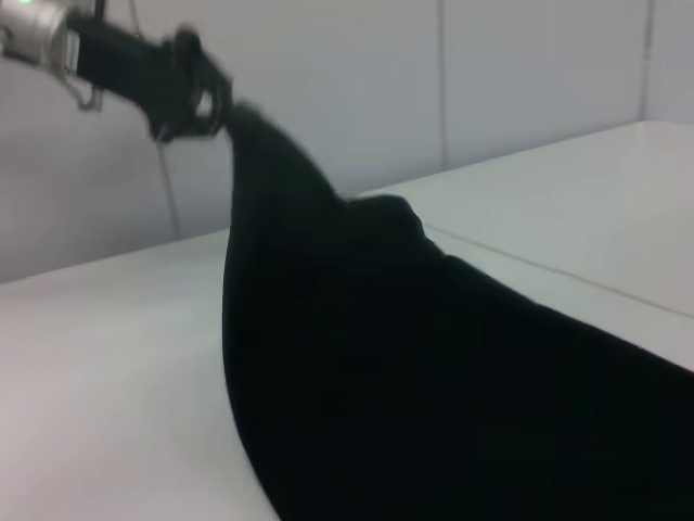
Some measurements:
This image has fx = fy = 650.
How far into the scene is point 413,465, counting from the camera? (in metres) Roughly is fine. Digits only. 0.34
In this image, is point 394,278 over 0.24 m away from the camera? yep
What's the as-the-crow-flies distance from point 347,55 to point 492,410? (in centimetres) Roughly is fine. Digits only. 60
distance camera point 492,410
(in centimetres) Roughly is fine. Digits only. 37
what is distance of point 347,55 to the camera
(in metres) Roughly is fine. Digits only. 0.85
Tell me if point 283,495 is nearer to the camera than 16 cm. nope
